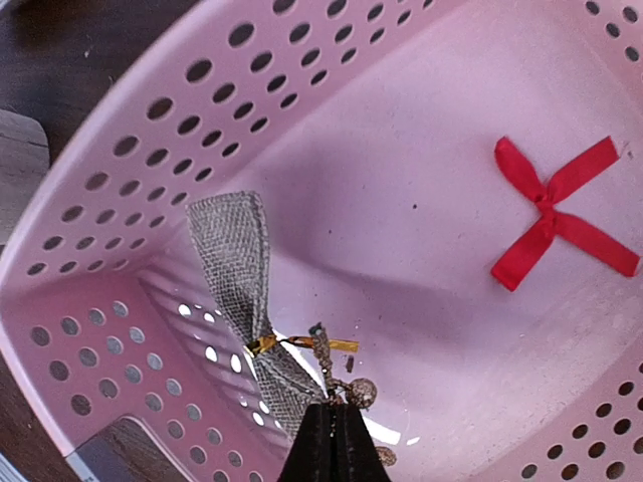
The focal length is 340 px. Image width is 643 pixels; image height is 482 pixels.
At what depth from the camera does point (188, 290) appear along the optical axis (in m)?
0.154

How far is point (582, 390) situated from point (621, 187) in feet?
0.334

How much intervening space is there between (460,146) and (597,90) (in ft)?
0.284

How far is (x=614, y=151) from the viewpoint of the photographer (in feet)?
0.398

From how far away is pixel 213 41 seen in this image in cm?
7.4

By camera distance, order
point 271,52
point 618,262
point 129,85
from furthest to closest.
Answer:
point 618,262 > point 271,52 > point 129,85

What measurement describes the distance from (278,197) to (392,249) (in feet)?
0.175

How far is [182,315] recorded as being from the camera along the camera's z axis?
15.5 cm

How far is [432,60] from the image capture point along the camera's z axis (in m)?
0.135

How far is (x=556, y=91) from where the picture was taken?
4.95 inches

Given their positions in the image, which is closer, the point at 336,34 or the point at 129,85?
the point at 129,85

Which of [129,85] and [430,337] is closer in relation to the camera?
[129,85]

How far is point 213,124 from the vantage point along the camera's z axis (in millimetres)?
105

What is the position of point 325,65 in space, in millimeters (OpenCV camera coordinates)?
(-1, -65, 116)

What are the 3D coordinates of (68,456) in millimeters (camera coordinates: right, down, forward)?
(-88, 74, 76)

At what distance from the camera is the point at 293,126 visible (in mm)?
143

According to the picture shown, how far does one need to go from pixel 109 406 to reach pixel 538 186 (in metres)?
0.197

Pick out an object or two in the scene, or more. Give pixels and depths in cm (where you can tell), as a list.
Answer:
- small glittery bead ornament (361, 393)
- grey mesh bow (236, 261)
- basket wall (152, 151): 9.4 cm
- red ribbon bow (558, 215): 12.7 cm
